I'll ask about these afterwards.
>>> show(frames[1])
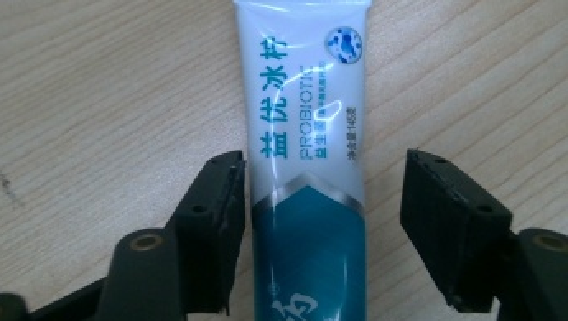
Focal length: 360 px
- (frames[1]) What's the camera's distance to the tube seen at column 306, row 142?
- The distance from the camera to the tube seen at column 306, row 142 is 10.7 cm.
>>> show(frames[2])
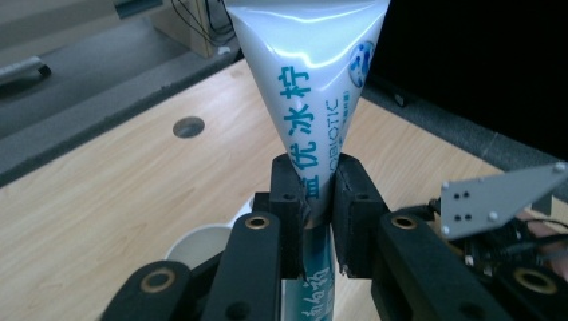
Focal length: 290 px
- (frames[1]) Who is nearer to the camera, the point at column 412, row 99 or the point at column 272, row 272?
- The nearer to the camera, of the point at column 412, row 99 and the point at column 272, row 272, is the point at column 272, row 272.
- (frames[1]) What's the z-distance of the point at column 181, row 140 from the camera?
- The point at column 181, row 140 is at a depth of 12.5 cm.
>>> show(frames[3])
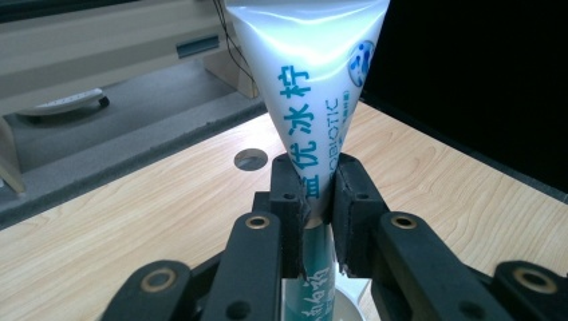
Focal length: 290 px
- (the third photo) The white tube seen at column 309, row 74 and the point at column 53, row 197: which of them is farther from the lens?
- Between the white tube seen at column 309, row 74 and the point at column 53, row 197, the greater distance from the camera belongs to the point at column 53, row 197.
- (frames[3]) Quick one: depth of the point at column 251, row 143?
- In camera coordinates, the point at column 251, row 143 has a depth of 45.7 cm.
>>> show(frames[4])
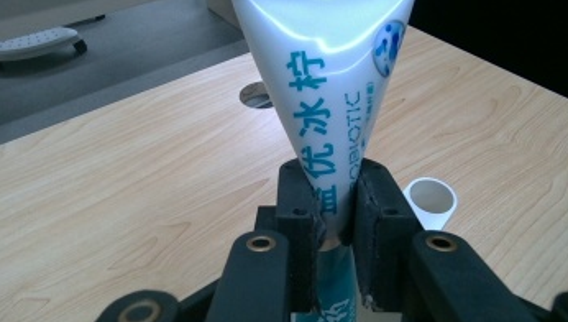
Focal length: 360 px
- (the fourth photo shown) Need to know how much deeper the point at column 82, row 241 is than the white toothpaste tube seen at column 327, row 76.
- The depth of the point at column 82, row 241 minus the depth of the white toothpaste tube seen at column 327, row 76 comes out to 19.0 cm.
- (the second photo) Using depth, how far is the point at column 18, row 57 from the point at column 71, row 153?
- The vector from the point at column 18, row 57 to the point at column 71, row 153 has a length of 104.6 cm.
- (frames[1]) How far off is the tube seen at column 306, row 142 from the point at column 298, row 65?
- Measured in 3D, the distance from the point at column 298, row 65 to the tube seen at column 306, row 142 is 2.4 cm.
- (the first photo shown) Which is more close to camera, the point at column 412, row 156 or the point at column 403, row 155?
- Of the point at column 412, row 156 and the point at column 403, row 155, the camera is closer to the point at column 412, row 156.
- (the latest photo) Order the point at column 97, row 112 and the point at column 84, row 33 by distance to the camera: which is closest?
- Of the point at column 97, row 112 and the point at column 84, row 33, the one in front from the camera's view is the point at column 97, row 112.
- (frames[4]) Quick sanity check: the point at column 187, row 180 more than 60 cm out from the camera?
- nope
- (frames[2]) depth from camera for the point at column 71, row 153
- Seen from the camera, the point at column 71, row 153 lies at a depth of 42.8 cm.
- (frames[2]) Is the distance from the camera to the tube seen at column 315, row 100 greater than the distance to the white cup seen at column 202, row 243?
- nope
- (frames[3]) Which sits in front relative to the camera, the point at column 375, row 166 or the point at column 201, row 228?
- The nearer to the camera, of the point at column 375, row 166 and the point at column 201, row 228, is the point at column 201, row 228.
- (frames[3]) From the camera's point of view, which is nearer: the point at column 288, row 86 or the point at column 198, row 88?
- Comparing how far the point at column 288, row 86 and the point at column 198, row 88 are from the camera, the nearer is the point at column 288, row 86.
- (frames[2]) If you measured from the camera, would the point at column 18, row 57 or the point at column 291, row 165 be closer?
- Out of the point at column 18, row 57 and the point at column 291, row 165, closest to the camera is the point at column 291, row 165.
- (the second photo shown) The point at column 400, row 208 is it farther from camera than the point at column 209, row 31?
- nope
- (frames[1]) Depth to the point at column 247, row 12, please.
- The range from the camera to the point at column 247, row 12 is 11.4 cm.
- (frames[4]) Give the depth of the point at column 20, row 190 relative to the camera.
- Along the camera's viewing axis, the point at column 20, row 190 is 29.9 cm out.
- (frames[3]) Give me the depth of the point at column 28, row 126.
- Along the camera's viewing axis, the point at column 28, row 126 is 159.5 cm out.
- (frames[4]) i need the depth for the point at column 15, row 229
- The point at column 15, row 229 lies at roughly 27.3 cm from the camera.
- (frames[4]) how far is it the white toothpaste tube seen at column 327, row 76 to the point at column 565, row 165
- The direct distance between the white toothpaste tube seen at column 327, row 76 and the point at column 565, row 165 works out to 32.5 cm.
